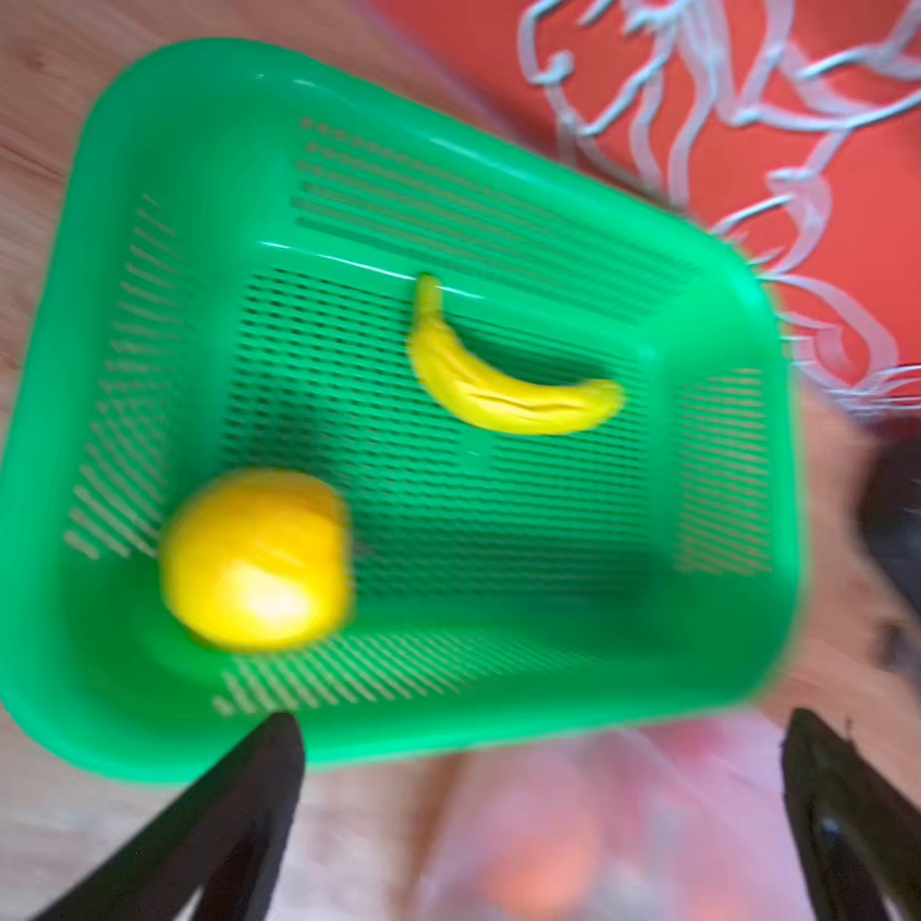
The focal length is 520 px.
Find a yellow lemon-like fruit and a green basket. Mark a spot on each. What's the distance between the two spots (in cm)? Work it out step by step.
Yellow lemon-like fruit: at (256, 559), depth ≈ 20.0 cm
Green basket: at (189, 87), depth ≈ 20.1 cm
Offset across the image ≈ 17.4 cm
Depth offset = 20.1 - 20.0 = 0.1 cm
Total distance = √(offset across the image² + depth offset²) = √(17.4² + 0.1²) = 17.4 cm
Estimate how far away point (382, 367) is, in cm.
31.4
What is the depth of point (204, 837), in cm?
6.9
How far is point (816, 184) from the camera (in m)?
0.379
